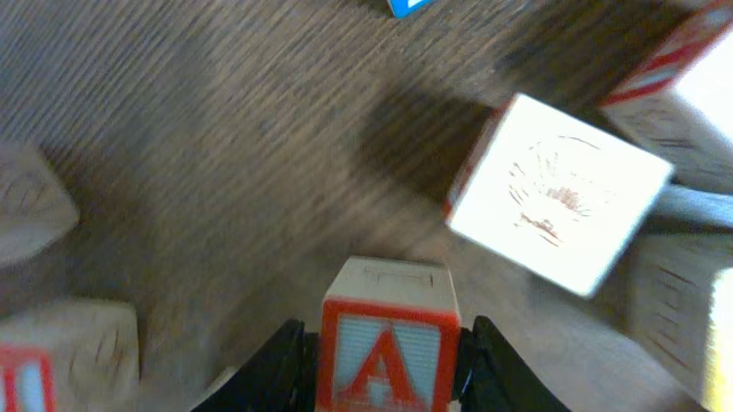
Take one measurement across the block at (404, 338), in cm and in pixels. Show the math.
Physical size: about 2.4 cm
Opposite edges: (321, 332), (458, 342)
Size in the image = sqrt((458 - 321)^2 + (342 - 332)^2) = 137 px
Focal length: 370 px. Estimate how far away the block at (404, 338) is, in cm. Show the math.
Distance from the camera = focal length * physical size / size in the image = 370 * 2.4 / 137 = 6.5 cm
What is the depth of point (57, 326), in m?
0.112
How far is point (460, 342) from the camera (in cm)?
7.4
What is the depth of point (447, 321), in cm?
6.4
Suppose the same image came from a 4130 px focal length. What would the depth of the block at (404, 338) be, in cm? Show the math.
Distance from the camera = focal length * physical size / size in the image = 4130 * 2.4 / 137 = 72.4 cm
